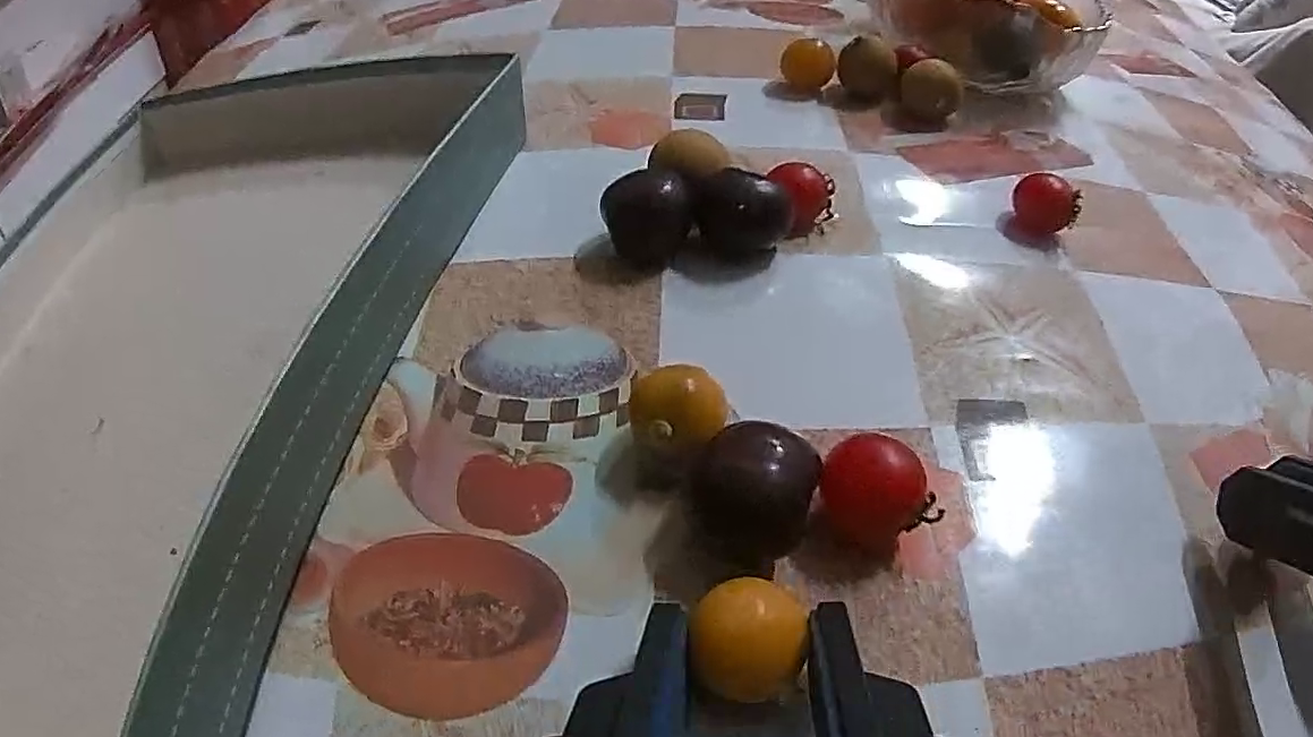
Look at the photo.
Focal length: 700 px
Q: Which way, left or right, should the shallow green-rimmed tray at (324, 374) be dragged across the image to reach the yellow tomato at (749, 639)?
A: right
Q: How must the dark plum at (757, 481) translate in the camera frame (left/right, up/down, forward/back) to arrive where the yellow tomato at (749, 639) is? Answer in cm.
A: left by 0.1; down by 2.5; back by 1.8
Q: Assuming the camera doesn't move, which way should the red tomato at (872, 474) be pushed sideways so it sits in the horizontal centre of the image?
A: left
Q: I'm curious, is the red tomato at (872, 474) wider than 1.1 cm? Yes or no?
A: Yes.
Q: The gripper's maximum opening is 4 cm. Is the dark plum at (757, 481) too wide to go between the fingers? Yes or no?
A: No.
